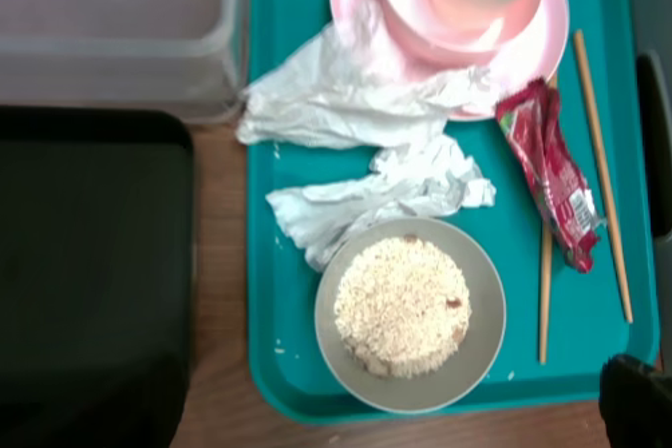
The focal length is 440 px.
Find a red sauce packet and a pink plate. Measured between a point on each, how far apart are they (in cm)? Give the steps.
Red sauce packet: at (529, 110), depth ≈ 30.6 cm
Pink plate: at (525, 60), depth ≈ 33.3 cm
Offset in the image plane ≈ 4.5 cm
Depth offset = 33.3 − 30.6 = 2.7 cm
Straight-line distance = √(offset in the image plane² + depth offset²) = √(4.5² + 2.7²) = 5.2 cm
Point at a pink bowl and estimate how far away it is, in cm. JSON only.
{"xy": [451, 47], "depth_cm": 29.1}
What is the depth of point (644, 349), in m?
0.335
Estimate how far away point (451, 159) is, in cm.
32.4
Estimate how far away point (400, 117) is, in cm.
28.7
